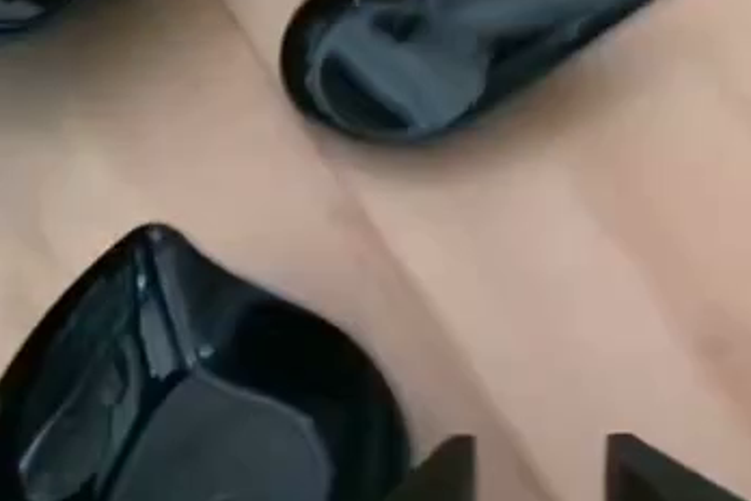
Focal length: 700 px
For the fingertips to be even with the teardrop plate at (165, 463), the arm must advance 2.7 cm.
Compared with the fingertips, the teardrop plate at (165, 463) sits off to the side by 7.4 cm to the left.
